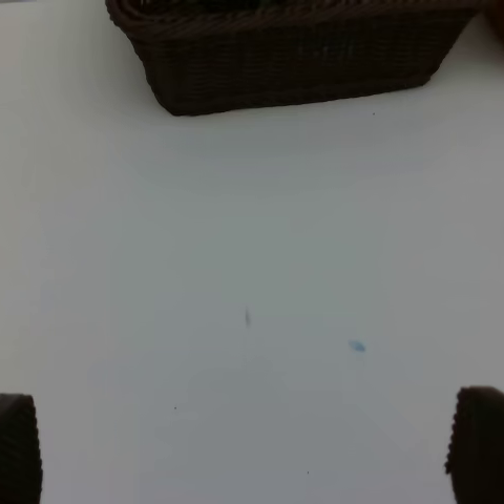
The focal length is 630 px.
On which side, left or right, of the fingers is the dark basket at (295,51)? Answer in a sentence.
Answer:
The dark basket at (295,51) is positioned to the gripper's right.
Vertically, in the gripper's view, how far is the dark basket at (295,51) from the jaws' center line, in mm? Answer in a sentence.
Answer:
In the gripper frame, the vertical correction needed to align with the dark basket at (295,51) is 26 mm up.
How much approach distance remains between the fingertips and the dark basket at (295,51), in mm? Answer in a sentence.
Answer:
Looking down the gripper's axis, the fingertips are behind the dark basket at (295,51) by 423 mm.
